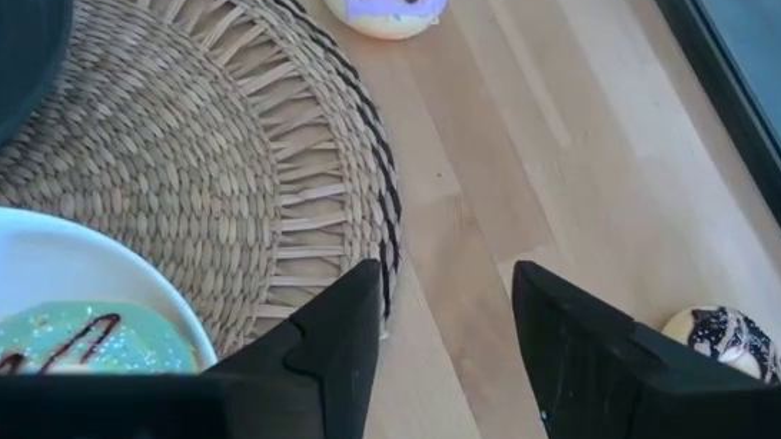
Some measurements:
If the robot grabbed at the view's centre and missed the green donut at <70, 349>, on which side of the green donut at <70, 349> did that attempt land, left or right?
Right
In the camera's view, which way, left or right, should the green donut at <70, 349> be pushed to move it away from the gripper?
Left
